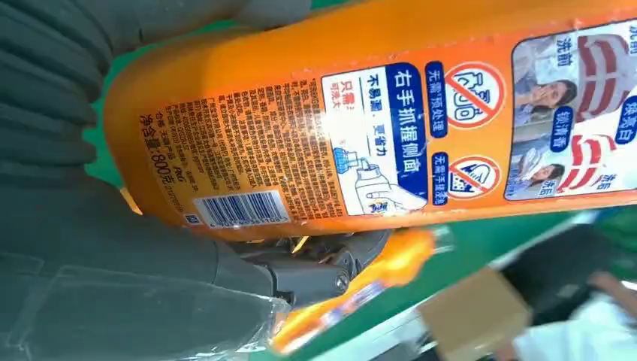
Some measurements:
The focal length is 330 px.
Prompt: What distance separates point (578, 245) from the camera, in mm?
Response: 755

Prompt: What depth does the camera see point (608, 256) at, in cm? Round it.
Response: 74

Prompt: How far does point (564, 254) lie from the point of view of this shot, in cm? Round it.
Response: 75

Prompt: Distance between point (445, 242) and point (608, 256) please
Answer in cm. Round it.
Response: 56

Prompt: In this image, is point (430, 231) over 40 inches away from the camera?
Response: no

